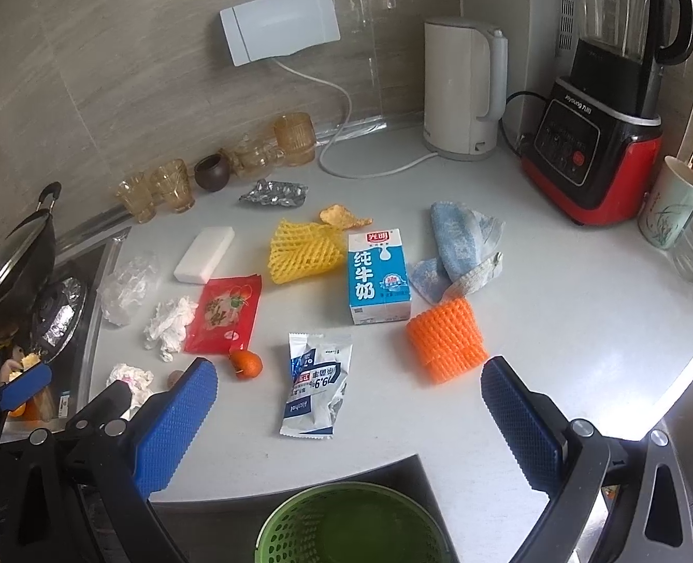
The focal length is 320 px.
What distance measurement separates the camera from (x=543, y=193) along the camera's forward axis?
44.8 cm

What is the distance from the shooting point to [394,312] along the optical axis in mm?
335

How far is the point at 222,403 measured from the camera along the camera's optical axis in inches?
12.47

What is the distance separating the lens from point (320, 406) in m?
0.288

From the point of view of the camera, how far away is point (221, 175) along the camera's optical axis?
0.556 meters

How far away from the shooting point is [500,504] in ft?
0.703

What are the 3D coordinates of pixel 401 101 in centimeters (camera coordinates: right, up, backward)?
(11.8, 38.3, -59.9)

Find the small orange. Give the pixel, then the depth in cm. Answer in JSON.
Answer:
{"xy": [247, 363], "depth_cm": 31.7}

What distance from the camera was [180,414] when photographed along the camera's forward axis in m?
0.083

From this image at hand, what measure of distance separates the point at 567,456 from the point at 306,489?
0.273m

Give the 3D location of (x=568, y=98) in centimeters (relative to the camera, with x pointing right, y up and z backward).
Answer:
(32.5, 26.5, -32.5)

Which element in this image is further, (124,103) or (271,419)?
(124,103)

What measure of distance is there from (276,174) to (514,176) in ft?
1.442

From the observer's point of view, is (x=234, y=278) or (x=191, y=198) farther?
(x=191, y=198)

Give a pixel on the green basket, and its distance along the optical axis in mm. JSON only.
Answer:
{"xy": [355, 541], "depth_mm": 503}

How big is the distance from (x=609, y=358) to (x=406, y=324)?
0.257m

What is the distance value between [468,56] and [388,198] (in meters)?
0.269

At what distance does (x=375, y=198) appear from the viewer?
0.489m

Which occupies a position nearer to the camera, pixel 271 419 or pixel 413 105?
pixel 271 419
